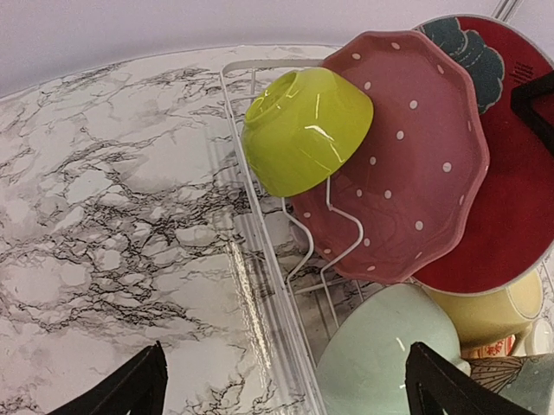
(1) Does the lime-green ceramic bowl have a width larger than 4.3 cm?
Solution: yes
